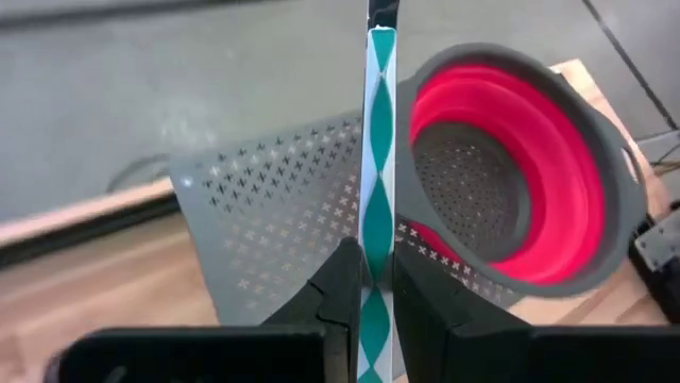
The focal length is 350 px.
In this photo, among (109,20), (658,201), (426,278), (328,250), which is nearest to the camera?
(426,278)

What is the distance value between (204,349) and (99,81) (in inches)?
61.27

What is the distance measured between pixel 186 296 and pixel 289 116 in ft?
3.766

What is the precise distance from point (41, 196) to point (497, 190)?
52.68 inches

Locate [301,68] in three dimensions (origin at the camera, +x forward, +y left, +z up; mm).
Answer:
(1509, 184, 553)

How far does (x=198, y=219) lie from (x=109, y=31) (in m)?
1.485

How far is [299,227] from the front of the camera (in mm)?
268

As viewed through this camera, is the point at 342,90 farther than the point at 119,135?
Yes

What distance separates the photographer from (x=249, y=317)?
23.5 centimetres

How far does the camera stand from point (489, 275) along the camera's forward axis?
211mm

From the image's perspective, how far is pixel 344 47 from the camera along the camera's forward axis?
1615 mm

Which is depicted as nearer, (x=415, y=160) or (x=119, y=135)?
(x=415, y=160)

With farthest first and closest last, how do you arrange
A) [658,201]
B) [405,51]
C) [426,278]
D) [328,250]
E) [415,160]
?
[405,51] → [658,201] → [415,160] → [328,250] → [426,278]

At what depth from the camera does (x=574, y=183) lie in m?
0.301

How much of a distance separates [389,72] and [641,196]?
289 millimetres

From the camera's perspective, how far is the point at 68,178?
1120mm

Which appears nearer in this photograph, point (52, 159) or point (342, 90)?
point (52, 159)

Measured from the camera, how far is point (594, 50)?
2.129 meters

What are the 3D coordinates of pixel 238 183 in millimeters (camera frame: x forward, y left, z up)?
(266, 81, 9)

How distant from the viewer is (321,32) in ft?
5.262

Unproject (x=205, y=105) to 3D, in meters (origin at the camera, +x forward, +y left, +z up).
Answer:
(1.330, 0.533, 0.344)

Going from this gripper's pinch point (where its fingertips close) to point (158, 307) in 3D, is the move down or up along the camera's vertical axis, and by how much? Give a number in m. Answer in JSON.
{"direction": "down", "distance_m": 0.094}

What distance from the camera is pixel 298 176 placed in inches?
11.12

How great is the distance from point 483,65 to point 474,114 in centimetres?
4.8

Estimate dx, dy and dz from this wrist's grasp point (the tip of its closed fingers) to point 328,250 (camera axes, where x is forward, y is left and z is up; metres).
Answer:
(0.160, 0.021, -0.024)

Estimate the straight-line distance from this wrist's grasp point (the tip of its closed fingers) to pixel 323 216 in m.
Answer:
0.170

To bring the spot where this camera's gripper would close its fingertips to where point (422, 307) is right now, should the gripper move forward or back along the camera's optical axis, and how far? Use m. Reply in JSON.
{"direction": "back", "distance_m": 0.040}
